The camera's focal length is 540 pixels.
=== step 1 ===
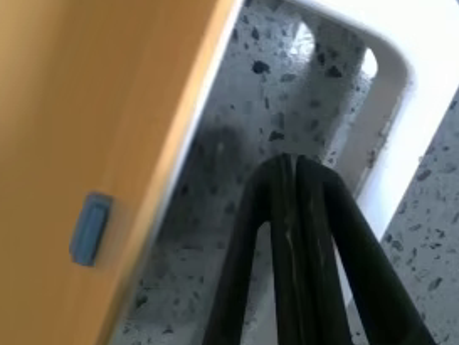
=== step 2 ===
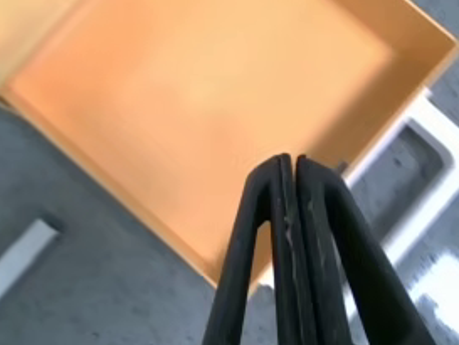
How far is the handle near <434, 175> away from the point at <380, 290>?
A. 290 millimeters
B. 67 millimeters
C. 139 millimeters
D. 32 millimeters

A

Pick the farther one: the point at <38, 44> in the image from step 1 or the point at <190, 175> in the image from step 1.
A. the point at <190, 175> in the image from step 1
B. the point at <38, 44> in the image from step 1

A

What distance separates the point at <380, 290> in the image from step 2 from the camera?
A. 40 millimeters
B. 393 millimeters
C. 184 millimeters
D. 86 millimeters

D

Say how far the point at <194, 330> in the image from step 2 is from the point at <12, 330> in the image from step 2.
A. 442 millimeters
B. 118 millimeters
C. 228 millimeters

B

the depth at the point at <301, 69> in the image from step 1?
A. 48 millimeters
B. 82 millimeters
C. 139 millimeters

C

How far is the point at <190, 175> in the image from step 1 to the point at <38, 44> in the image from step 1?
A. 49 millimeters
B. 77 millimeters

A

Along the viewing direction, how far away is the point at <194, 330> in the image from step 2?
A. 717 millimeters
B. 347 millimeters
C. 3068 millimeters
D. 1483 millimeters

B

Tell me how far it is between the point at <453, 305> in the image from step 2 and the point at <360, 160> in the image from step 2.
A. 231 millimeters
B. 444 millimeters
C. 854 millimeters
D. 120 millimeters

D

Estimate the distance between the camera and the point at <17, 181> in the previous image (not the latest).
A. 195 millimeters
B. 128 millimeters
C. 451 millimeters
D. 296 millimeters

B

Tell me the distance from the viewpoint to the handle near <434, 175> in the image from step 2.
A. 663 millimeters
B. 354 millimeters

B

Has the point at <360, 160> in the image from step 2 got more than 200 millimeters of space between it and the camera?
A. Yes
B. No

A

